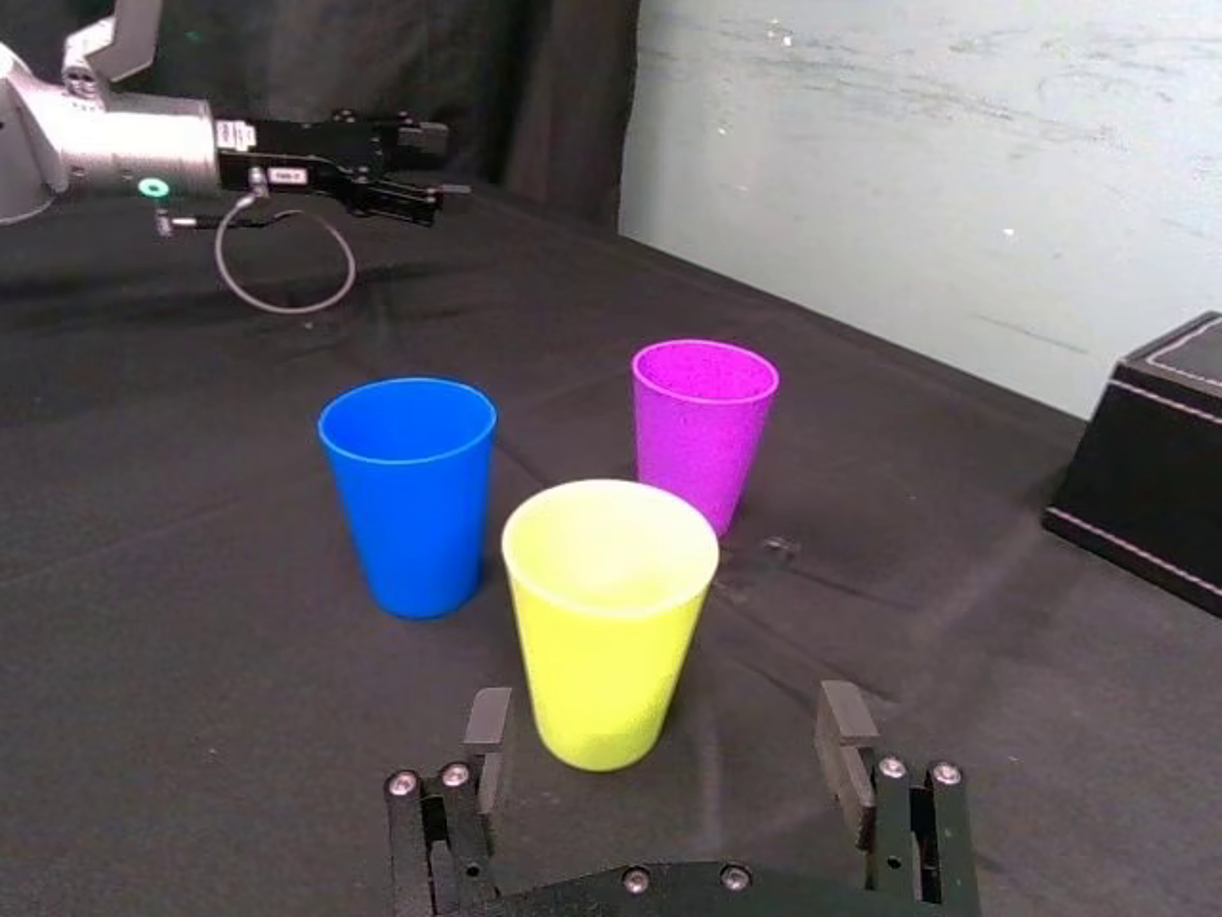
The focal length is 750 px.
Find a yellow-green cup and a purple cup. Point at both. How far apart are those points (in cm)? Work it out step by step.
Yellow-green cup: pixel (606, 621), depth ~ 19.8 cm
Purple cup: pixel (705, 430), depth ~ 31.1 cm
Gap across the image ~ 6.8 cm
Depth gap = 31.1 - 19.8 = 11.3 cm
Straight-line distance = sqrt(gap across the image**2 + depth gap**2) = sqrt(6.8**2 + 11.3**2) = 13.2 cm
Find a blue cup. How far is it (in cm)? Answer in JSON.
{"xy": [411, 493], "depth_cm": 26.0}
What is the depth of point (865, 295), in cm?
87.9
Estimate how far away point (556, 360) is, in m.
0.518
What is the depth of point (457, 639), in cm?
29.8
